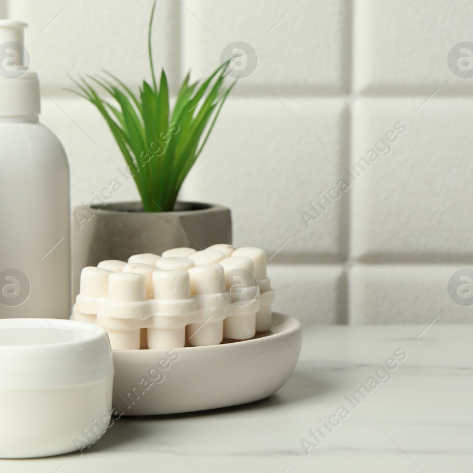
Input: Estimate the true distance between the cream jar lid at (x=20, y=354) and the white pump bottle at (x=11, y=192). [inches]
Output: 4.3 in
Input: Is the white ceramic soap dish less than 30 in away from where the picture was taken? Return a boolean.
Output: true
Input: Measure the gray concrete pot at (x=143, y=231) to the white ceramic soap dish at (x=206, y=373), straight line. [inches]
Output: 4.3 in
